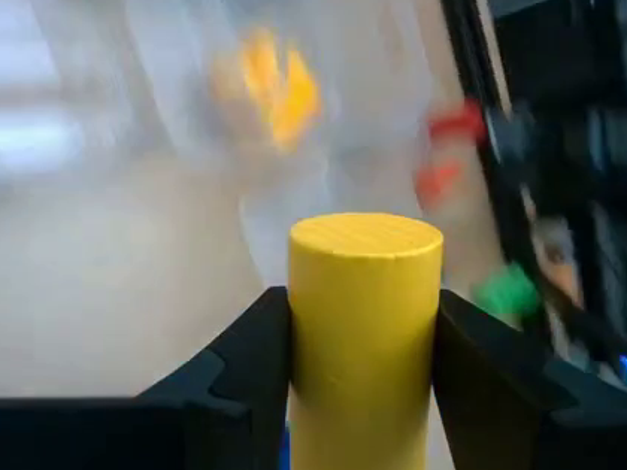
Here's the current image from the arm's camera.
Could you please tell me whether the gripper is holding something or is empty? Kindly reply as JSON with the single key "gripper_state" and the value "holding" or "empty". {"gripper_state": "holding"}
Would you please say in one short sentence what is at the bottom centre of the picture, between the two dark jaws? It is a yellow cylinder, apparently made of painted wood.
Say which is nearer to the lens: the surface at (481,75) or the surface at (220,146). the surface at (220,146)
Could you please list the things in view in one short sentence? In view are a yellow cylinder, two dark gripper jaws, and blurry yellow-orange, red and green objects on a pale surface.
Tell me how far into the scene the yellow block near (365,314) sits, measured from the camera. 85 mm
